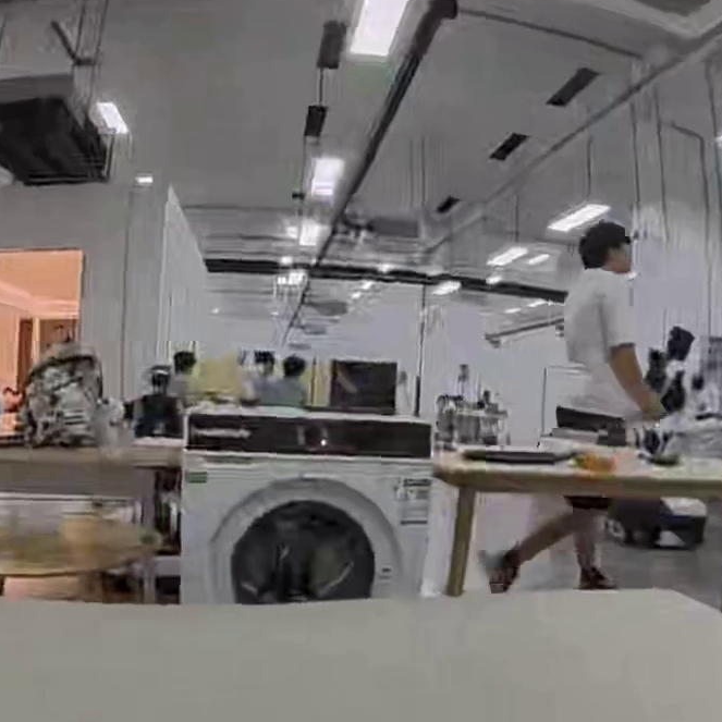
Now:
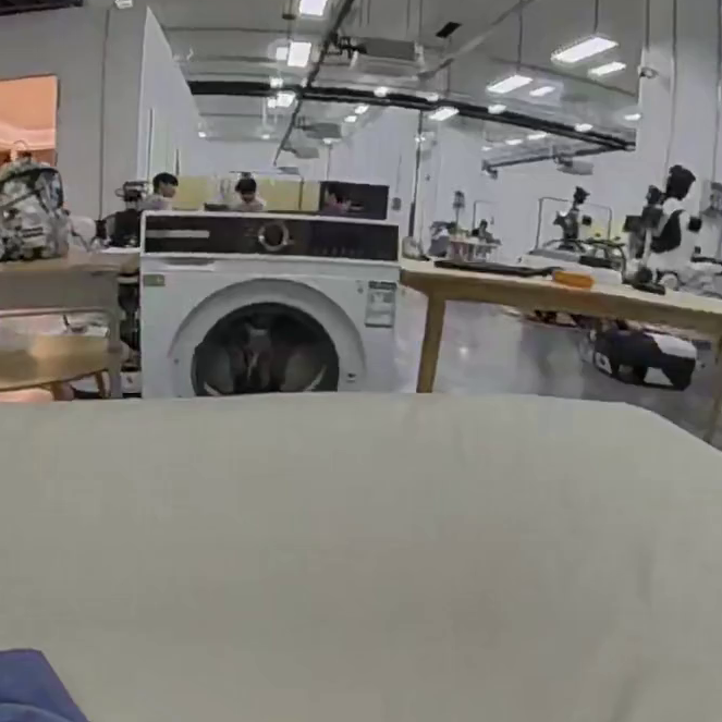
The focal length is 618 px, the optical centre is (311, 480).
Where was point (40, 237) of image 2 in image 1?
[81, 426]
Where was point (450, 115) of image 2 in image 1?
[452, 289]
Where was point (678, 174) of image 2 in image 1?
[678, 336]
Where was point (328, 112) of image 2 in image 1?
[335, 289]
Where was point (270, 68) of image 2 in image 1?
[281, 246]
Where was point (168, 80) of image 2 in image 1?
[186, 257]
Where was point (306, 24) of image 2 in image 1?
[316, 203]
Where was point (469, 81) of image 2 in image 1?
[470, 254]
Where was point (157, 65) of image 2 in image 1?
[176, 243]
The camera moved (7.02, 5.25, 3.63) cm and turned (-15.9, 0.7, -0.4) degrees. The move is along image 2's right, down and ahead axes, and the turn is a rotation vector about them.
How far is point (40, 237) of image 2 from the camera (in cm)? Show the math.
Same point in image 1: (81, 426)
Lens distortion: too large to triangulate
Depth by eye: about 139.5 cm
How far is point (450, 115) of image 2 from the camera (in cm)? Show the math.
Same point in image 1: (452, 289)
Lens distortion: too large to triangulate
Depth by eye: about 696.9 cm
